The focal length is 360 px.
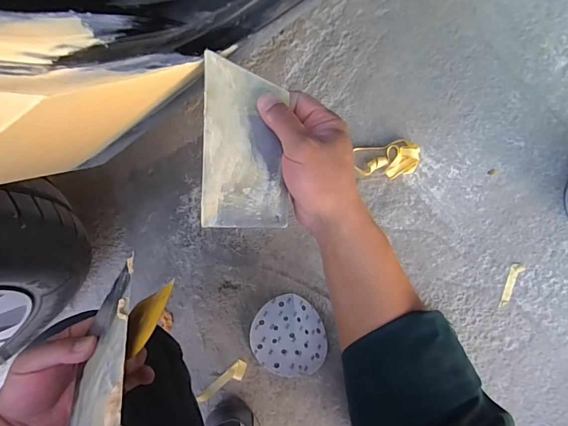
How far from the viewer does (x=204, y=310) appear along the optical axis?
2.166 ft

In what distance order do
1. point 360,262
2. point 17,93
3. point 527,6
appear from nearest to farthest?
point 17,93, point 360,262, point 527,6

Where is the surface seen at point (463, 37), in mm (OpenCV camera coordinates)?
(323, -314, 595)

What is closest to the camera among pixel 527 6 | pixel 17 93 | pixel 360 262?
pixel 17 93

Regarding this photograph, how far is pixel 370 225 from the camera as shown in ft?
0.97

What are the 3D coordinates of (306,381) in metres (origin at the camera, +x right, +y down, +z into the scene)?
(0.044, 0.304, 0.642)

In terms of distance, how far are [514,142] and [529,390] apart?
1.493ft

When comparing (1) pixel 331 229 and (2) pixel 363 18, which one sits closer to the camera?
(1) pixel 331 229

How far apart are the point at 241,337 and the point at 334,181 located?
45.7cm

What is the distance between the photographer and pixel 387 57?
616 millimetres

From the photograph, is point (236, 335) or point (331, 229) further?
point (236, 335)

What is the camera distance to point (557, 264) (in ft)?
1.91

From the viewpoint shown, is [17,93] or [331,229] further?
[331,229]

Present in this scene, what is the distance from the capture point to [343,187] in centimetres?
29.1

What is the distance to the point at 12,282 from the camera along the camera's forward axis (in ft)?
1.40

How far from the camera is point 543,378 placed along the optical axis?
1.938ft

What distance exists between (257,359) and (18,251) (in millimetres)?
403

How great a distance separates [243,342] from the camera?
65.4cm

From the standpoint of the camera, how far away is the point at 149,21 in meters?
0.26

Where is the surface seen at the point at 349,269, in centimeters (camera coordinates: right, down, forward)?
(5.7, 4.9, 30.1)

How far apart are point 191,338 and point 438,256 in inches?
18.34

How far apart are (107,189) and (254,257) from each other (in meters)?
0.28

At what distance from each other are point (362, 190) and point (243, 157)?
1.156ft
